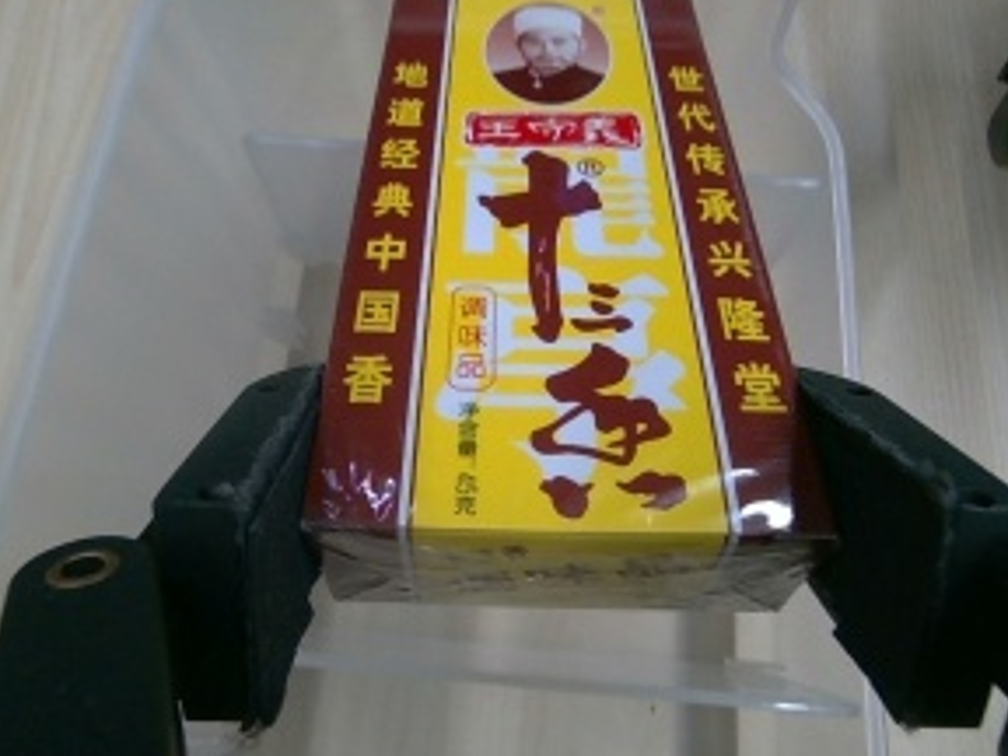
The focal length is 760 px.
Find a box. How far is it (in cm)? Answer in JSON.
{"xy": [554, 442], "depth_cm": 8.4}
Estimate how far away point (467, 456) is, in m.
0.084
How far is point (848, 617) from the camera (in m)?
0.081
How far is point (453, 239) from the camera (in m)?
0.101
